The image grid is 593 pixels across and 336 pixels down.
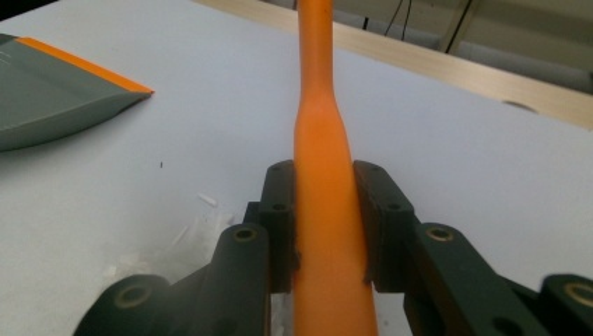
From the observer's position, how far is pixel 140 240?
0.18m

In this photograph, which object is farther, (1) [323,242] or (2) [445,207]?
(2) [445,207]

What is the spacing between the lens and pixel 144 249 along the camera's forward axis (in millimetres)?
177

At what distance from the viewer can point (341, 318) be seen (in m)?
0.07

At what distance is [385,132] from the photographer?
0.822 feet

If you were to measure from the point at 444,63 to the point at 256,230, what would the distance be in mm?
376

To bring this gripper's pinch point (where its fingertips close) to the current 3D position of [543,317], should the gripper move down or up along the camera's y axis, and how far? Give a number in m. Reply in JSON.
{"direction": "down", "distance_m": 0.021}

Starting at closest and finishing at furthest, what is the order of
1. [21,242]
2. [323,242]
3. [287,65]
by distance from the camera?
[323,242] → [21,242] → [287,65]

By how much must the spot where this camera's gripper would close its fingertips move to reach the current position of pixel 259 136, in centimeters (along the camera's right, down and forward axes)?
(-3.8, -3.1, 12.9)

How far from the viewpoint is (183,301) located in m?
0.06

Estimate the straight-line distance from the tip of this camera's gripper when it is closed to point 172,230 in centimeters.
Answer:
11.6

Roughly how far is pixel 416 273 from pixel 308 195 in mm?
37

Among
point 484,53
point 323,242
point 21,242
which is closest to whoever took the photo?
point 323,242

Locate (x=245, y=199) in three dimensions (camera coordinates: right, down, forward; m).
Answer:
(-0.033, 0.021, 0.202)

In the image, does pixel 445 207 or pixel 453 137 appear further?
pixel 453 137

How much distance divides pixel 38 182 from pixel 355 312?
0.756ft

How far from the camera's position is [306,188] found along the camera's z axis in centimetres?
9.3

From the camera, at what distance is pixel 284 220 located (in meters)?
0.08

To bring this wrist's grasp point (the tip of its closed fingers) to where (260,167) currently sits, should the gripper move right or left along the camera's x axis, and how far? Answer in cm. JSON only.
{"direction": "left", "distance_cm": 3.4}

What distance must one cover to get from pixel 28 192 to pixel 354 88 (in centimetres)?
26.3

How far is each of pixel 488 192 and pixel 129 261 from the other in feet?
0.78

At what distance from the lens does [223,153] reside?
22.8 centimetres

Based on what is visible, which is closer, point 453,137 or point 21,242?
point 21,242

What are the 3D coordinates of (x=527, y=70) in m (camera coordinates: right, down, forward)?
(0.929, -0.387, 1.207)

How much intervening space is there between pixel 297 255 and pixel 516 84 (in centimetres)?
38.1

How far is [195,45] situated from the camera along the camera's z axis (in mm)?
326

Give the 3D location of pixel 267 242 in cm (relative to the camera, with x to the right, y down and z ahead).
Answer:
(-0.6, 1.7, 6.8)
